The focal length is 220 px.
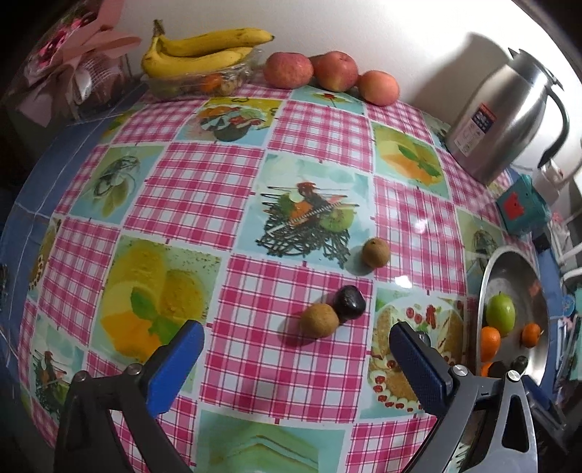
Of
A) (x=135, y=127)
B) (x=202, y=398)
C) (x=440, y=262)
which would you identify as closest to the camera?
(x=202, y=398)

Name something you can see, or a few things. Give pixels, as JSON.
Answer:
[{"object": "white wall", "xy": [400, 32]}, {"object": "tall stainless-steel thermos jug", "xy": [503, 120]}, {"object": "pink wrapped bouquet", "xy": [69, 69]}]

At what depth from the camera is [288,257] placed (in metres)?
0.18

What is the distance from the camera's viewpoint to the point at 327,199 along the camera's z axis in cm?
20.6

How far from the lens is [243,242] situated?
0.18 meters

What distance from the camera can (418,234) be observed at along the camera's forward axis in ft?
0.67

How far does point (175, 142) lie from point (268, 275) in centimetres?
19.9

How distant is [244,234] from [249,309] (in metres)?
0.06

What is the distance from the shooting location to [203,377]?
0.14 metres

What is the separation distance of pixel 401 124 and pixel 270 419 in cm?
40.6

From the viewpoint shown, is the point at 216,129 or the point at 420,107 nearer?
the point at 216,129

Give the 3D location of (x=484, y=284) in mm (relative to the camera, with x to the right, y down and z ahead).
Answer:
(184, 27, 158)

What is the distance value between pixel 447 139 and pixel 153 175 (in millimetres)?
442

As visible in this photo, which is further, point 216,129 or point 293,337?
point 216,129

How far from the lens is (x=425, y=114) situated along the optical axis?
0.32 m

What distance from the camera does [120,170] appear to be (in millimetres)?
196

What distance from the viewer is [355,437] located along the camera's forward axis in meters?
0.13

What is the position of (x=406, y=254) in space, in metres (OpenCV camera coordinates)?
(0.106, -0.001, 0.194)
